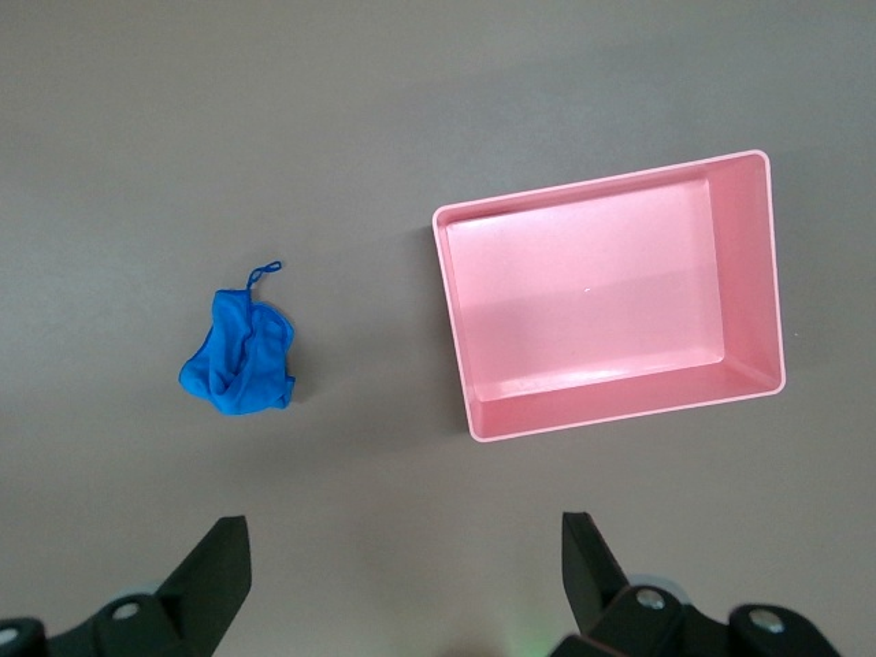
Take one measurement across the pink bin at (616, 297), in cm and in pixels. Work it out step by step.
Real span ≈ 33.6 cm
Edge pixels: (452, 326), (775, 270)
Apparent span = √((775 - 452)² + (326 - 270)²) = 328 px
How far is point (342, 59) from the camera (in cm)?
57.9
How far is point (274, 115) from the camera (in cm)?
59.0
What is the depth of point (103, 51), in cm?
58.3
